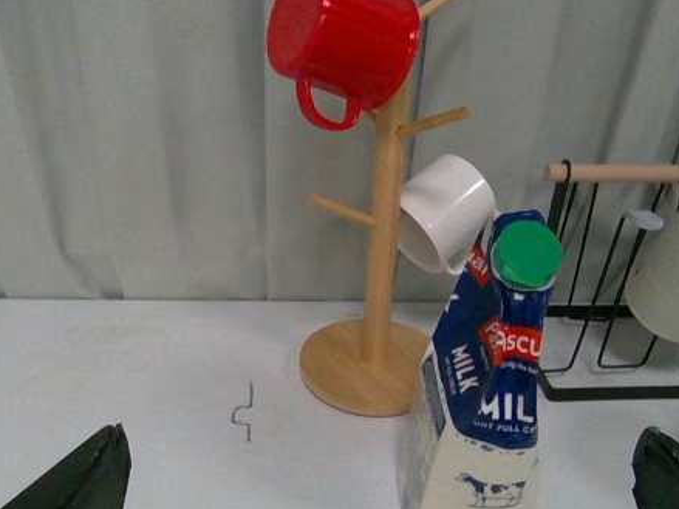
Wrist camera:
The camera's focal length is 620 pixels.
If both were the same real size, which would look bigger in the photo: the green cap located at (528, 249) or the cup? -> the green cap
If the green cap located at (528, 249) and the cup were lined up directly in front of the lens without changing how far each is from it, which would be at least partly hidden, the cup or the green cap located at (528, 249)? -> the cup
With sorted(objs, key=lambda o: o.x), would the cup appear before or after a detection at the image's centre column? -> after
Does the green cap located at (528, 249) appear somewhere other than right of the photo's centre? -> no
